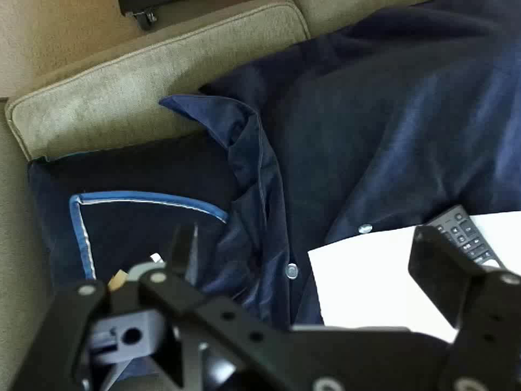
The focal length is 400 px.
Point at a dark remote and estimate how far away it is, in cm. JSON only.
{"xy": [466, 233], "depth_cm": 50.7}
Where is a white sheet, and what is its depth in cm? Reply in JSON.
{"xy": [376, 276], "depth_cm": 54.4}
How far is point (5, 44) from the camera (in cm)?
102.6
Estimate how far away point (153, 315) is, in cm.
11.1
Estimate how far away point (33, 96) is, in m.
0.702
